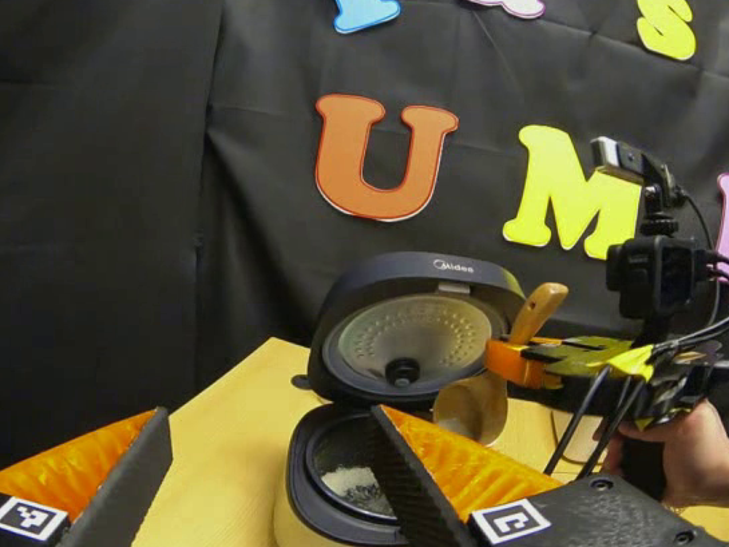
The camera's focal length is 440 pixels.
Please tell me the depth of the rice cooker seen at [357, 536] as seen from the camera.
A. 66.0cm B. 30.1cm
B
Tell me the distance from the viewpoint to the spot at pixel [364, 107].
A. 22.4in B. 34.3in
B
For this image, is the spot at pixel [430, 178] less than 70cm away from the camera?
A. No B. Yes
A
